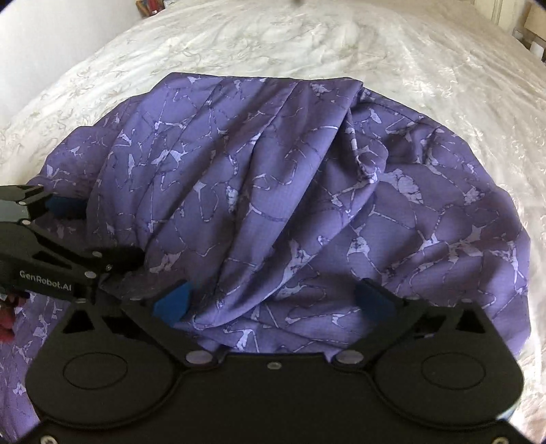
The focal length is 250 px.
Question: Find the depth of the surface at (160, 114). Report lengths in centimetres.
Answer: Close to 20.4 centimetres.

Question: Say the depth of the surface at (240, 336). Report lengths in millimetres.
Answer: Around 129 millimetres.

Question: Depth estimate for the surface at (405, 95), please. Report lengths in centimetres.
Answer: I'd estimate 24.9 centimetres.

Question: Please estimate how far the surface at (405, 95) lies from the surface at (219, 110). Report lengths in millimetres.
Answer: Straight line: 221 millimetres.

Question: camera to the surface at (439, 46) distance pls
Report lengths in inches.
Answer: Its depth is about 13.4 inches.

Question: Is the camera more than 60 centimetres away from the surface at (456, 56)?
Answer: No

